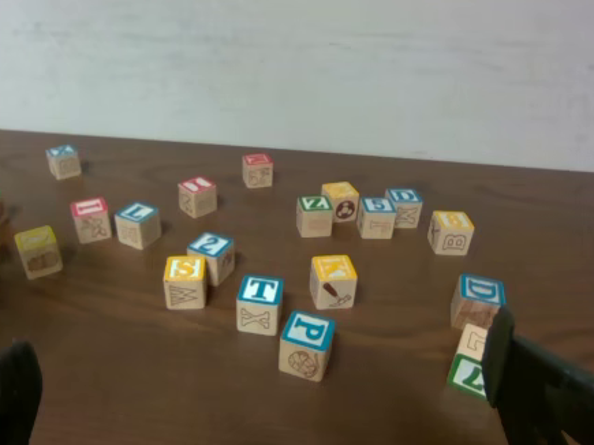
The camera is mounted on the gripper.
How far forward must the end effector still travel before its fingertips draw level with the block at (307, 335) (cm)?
15.4
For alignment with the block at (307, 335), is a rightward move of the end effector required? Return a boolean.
True
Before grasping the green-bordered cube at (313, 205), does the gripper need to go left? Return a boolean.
False
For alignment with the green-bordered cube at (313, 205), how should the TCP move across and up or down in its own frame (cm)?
right: 4.9, down: 9.2
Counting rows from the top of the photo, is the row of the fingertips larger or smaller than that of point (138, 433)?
Smaller
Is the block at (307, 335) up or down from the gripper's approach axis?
down
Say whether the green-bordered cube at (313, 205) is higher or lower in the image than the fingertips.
Higher
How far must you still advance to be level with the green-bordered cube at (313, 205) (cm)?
31.8
